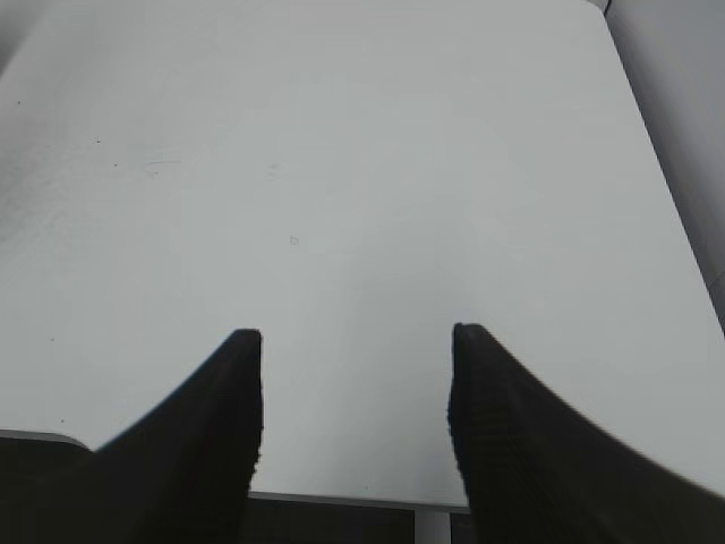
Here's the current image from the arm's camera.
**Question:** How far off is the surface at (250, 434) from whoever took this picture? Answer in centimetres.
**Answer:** 10.6 cm

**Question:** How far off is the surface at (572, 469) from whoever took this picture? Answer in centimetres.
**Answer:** 7.0 cm

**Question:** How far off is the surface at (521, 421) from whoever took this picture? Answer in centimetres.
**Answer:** 8.2 cm

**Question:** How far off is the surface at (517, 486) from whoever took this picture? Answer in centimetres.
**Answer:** 7.9 cm

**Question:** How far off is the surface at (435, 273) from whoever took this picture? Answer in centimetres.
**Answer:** 41.9 cm

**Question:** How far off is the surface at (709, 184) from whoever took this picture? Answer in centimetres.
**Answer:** 49.5 cm

